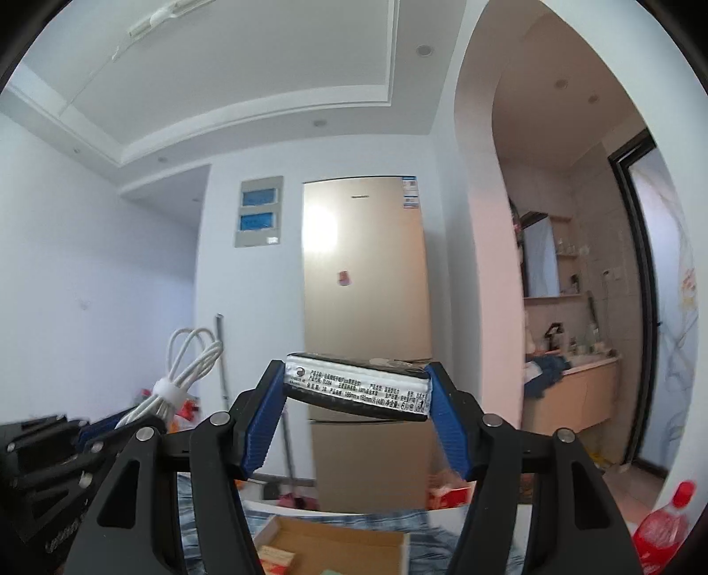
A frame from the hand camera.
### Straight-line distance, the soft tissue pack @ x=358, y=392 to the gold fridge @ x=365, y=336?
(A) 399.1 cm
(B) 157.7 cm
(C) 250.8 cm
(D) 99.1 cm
(D)

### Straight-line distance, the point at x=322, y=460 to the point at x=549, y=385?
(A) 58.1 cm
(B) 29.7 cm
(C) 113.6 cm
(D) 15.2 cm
(C)

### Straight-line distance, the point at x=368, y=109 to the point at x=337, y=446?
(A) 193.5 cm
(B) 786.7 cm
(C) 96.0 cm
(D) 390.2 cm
(A)

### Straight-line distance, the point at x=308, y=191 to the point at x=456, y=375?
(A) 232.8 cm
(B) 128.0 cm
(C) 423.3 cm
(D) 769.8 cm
(B)

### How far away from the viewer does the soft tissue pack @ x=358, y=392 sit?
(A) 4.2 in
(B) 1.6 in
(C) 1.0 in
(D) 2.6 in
(A)

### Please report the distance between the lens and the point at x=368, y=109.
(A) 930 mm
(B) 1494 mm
(B)

